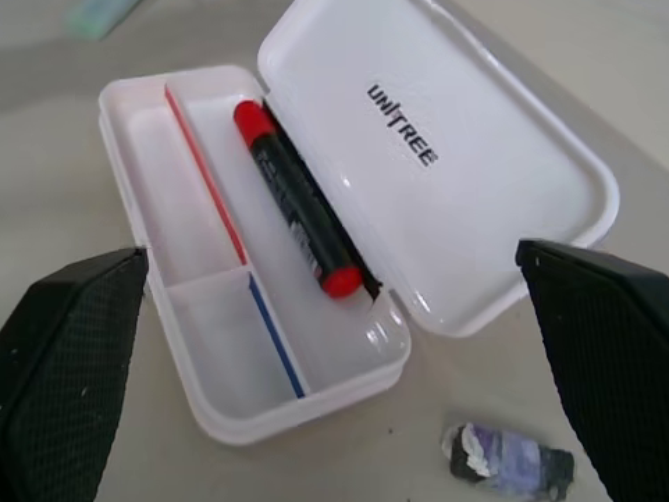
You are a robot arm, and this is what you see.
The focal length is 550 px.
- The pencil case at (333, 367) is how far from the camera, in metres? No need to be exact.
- 0.21 metres
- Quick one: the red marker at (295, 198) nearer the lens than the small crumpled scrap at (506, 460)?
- no
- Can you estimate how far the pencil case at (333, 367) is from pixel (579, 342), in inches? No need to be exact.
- 5 inches
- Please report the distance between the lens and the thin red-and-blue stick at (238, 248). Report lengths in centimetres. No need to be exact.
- 23 centimetres
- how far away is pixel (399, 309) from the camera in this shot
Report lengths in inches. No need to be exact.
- 9 inches
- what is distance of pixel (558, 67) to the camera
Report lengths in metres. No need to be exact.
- 0.39 metres
